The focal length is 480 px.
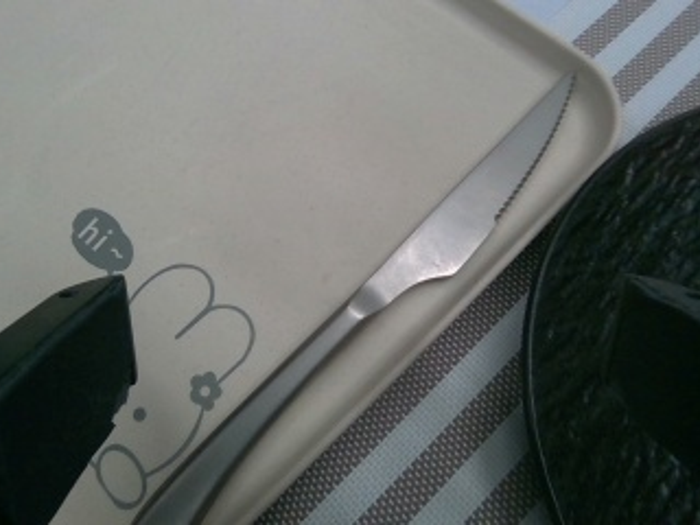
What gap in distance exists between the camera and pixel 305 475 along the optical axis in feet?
0.50

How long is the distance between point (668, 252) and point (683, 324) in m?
0.10

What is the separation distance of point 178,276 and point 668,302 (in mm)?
148

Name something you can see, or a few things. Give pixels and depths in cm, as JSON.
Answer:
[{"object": "knife", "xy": [429, 257], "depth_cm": 17.1}]

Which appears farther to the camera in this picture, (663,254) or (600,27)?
(600,27)

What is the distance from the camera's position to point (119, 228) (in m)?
0.18

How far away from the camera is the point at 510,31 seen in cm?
19.9

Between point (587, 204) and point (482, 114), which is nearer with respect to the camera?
point (587, 204)

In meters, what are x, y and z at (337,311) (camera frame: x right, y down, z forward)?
(-0.004, 0.017, 0.167)

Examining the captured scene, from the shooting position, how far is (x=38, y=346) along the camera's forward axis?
63mm

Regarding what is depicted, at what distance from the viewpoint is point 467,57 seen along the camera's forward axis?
0.20m

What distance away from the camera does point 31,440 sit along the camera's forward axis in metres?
0.06

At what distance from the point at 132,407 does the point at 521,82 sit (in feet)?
0.63

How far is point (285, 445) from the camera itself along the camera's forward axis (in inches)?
6.01

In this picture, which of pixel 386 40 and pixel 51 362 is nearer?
pixel 51 362

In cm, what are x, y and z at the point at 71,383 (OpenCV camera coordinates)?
(-4.2, 1.8, 6.9)

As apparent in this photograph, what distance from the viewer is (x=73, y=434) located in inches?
2.74

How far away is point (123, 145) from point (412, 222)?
0.12m
